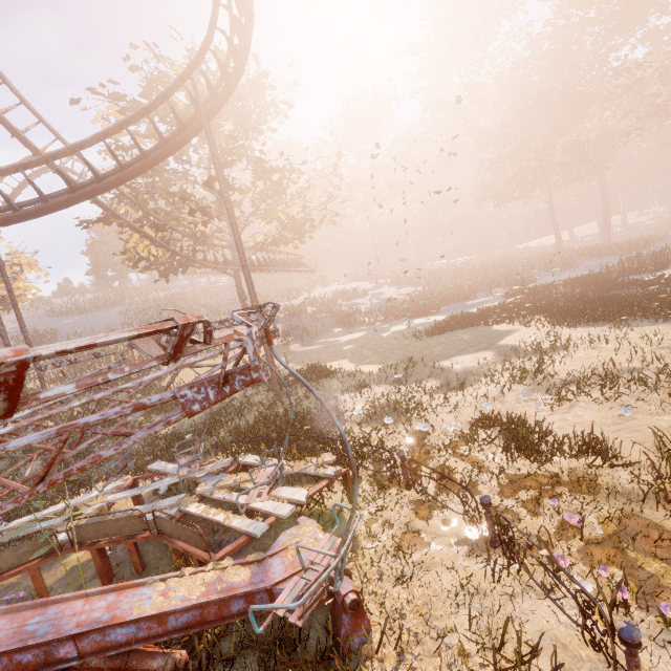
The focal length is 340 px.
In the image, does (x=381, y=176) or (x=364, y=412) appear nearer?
(x=364, y=412)

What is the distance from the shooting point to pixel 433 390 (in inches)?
421

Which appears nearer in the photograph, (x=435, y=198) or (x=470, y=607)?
(x=470, y=607)

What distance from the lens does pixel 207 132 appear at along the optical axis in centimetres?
1177

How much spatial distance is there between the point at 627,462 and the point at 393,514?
4145 millimetres

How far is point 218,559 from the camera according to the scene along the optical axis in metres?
4.93

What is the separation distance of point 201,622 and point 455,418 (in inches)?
275

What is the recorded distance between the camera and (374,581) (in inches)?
187

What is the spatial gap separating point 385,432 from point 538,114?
51.8 metres

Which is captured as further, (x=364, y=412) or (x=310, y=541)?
(x=364, y=412)

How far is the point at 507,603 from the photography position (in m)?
3.98

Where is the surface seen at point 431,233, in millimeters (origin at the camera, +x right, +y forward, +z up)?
(16593, 58031, 17681)

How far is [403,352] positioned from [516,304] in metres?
8.28

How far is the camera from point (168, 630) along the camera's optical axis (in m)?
3.68

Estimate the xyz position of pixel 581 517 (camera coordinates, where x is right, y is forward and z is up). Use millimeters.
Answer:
(3535, 4824, -2616)

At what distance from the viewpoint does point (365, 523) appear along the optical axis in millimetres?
5984

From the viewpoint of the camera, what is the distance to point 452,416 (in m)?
9.08

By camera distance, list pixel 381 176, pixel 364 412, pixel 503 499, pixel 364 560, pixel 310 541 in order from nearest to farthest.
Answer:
1. pixel 310 541
2. pixel 364 560
3. pixel 503 499
4. pixel 364 412
5. pixel 381 176

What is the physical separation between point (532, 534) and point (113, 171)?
16.6m

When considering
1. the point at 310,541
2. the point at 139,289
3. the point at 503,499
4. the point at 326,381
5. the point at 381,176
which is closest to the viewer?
the point at 310,541

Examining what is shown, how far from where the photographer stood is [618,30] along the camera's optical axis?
41531 mm

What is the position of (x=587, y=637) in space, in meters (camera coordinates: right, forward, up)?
(2.59, 3.45, -3.11)

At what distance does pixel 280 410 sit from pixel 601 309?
12.9 metres
